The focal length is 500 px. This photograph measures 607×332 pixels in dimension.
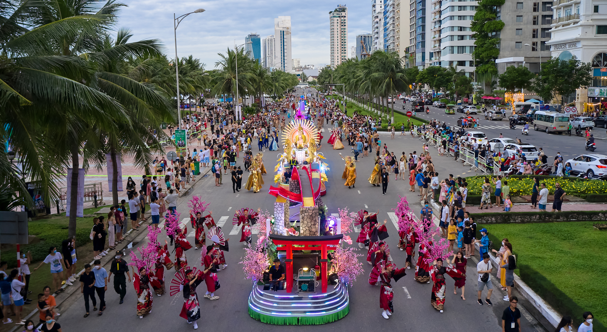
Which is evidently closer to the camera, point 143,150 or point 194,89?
point 143,150

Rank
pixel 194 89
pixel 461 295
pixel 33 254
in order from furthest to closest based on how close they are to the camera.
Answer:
pixel 194 89
pixel 33 254
pixel 461 295

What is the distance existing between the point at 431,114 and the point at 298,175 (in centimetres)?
6359

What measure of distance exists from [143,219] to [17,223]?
8482 millimetres

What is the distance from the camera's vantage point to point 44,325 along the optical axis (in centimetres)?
958

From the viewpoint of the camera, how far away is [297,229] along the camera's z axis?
41.0ft

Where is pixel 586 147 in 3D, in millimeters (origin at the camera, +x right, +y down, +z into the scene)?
(20127, -1323, 35705)

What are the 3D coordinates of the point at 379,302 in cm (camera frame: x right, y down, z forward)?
(186, 335, 1237)

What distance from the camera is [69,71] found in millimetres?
11672

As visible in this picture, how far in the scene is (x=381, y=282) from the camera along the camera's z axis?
12.0 meters

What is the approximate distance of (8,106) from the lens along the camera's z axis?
10485 mm

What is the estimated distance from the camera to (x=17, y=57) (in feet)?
35.3

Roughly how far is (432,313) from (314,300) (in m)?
2.83

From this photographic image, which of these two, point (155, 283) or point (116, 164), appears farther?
point (116, 164)

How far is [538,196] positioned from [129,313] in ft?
56.8

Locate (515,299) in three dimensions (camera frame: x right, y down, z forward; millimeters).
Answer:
(4043, 2547, 9601)

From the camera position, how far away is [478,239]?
16368mm

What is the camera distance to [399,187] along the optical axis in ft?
85.4

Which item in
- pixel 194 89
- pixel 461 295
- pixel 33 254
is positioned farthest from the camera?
pixel 194 89

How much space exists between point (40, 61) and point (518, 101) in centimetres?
7142

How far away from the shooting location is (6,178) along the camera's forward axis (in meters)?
10.1

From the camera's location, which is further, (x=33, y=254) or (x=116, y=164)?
(x=116, y=164)

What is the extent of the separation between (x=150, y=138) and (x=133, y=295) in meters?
6.94
